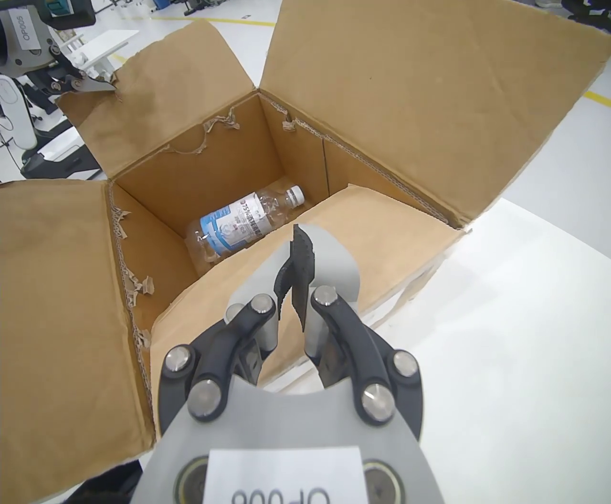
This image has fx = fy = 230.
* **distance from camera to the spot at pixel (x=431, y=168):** 15.9cm
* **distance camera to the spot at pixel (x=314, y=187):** 32.2cm
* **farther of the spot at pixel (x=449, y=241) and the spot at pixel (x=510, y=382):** the spot at pixel (x=510, y=382)
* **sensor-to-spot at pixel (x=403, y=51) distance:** 15.9cm
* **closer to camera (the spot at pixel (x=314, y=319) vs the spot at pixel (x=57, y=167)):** the spot at pixel (x=314, y=319)
